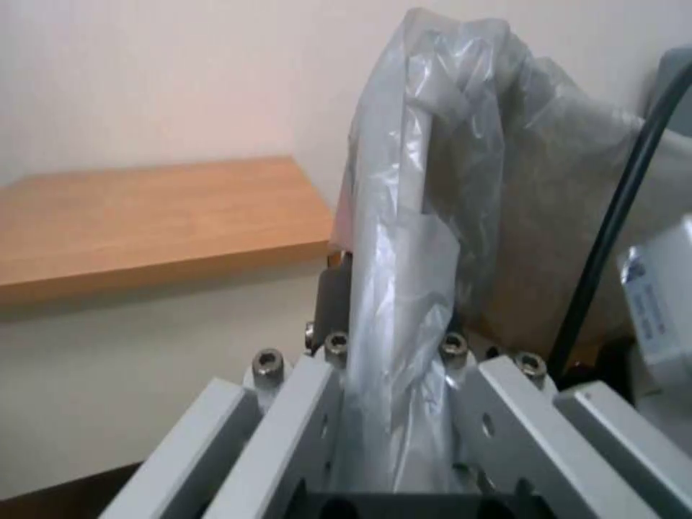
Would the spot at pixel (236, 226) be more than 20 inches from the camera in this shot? no
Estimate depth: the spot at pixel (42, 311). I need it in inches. 10.7 inches
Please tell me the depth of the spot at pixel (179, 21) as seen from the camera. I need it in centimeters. 51.7 centimeters
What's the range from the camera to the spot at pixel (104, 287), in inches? 10.5 inches
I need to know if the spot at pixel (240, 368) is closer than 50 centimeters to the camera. yes
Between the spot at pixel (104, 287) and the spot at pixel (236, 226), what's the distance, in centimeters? 11.2 centimeters
